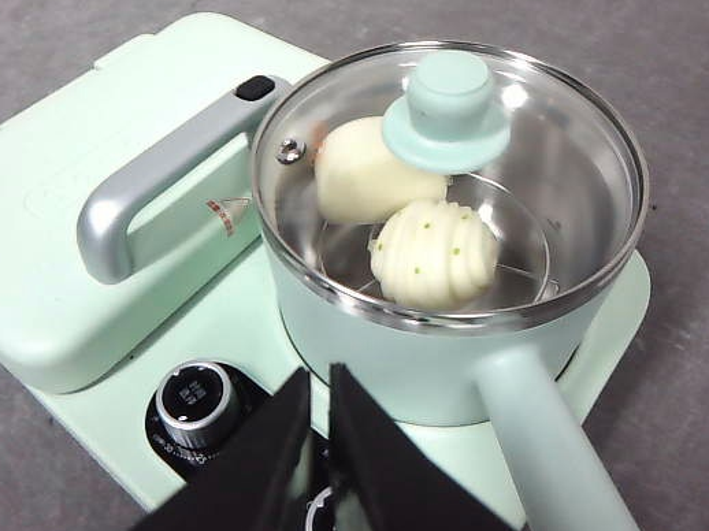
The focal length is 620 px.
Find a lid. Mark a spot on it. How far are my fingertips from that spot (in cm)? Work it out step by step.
Where the fingertips would meet: pixel (322, 387), depth ≈ 12.3 cm
Lid: pixel (450, 185), depth ≈ 30.5 cm
Ahead = object depth - fingertip depth = 30.5 - 12.3 = 18.2 cm
Right of the fingertips ≈ 6.5 cm
Down from the fingertips ≈ -5.6 cm
Total distance = sqrt(ahead^2 + right^2 + down^2) = sqrt(18.2^2 + 6.5^2 + (-5.6)^2) = 20.1 cm
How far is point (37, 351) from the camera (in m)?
0.28
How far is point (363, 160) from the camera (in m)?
0.28
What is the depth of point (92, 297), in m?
0.28
